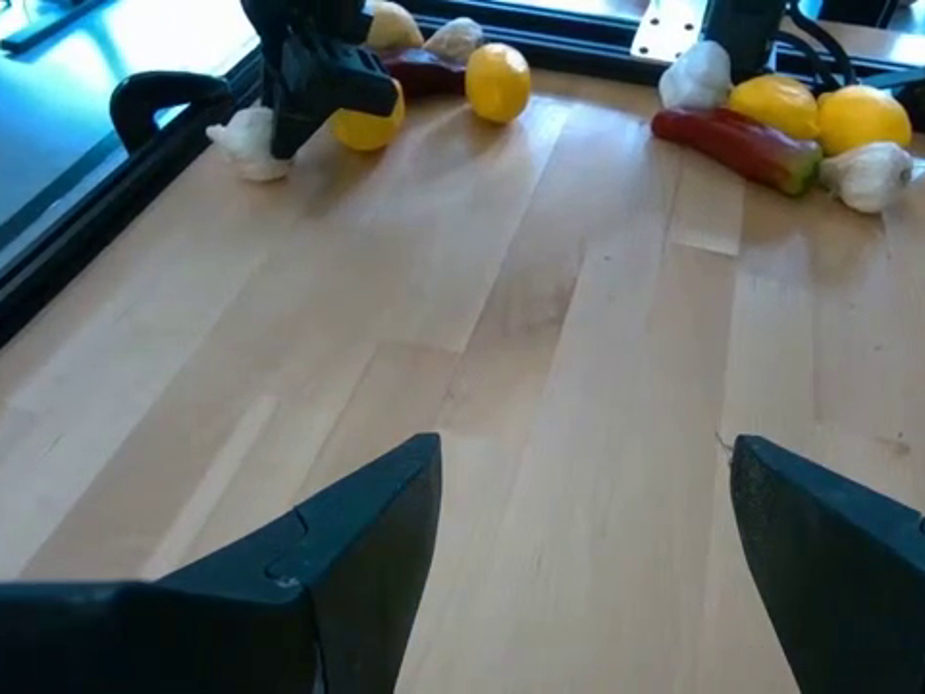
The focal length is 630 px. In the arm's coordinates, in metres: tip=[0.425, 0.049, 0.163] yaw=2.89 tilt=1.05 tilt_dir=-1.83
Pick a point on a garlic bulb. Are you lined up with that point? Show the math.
Garlic bulb: at (866, 174)
Going straight down, the gripper lands at: (553, 689)
Gap right in the image ≈ 0.207 m
Gap up in the image ≈ 0.296 m
Image right, in the arm's axes = (cos(yaw), sin(yaw)) = (cos(2.89), sin(2.89)) = (-0.969, 0.249)
Image up, in the arm's axes = (-sin(yaw), cos(yaw)) = (-0.249, -0.969)
Move = gap right × image right + gap up × image up = 0.207 × (-0.969, 0.249) + 0.296 × (-0.249, -0.969) = (-0.274, -0.235) m
Target = tip + move = (0.425, 0.049) + (-0.274, -0.235) = (0.151, -0.186) m
Distance to move = √((-0.274)² + (-0.235)²) = 0.361 m
Lined up (within 0.02 m)? 0.361 ≥ 0.02, so no
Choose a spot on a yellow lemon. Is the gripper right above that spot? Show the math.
Yellow lemon: at (498, 68)
Going straight down, the gripper lands at: (553, 689)
Gap right in the image ≈ -0.038 m
Gap up in the image ≈ 0.395 m
Image right, in the arm's axes = (cos(yaw), sin(yaw)) = (cos(2.89), sin(2.89)) = (-0.969, 0.249)
Image up, in the arm's axes = (-sin(yaw), cos(yaw)) = (-0.249, -0.969)
Move = gap right × image right + gap up × image up = -0.038 × (-0.969, 0.249) + 0.395 × (-0.249, -0.969) = (-0.062, -0.392) m
Target = tip + move = (0.425, 0.049) + (-0.062, -0.392) = (0.363, -0.343) m
Distance to move = √((-0.062)² + (-0.392)²) = 0.397 m
Lined up (within 0.02 m)? 0.397 ≥ 0.02, so no
